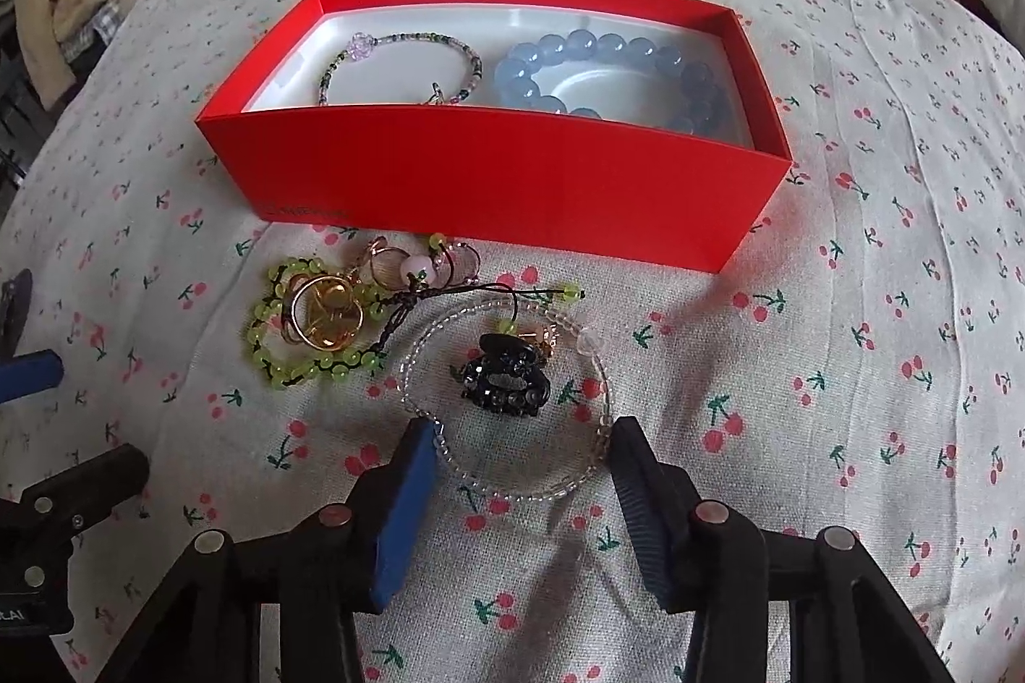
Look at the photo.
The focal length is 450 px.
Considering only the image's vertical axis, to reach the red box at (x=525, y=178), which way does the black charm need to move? up
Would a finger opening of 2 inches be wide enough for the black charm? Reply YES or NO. YES
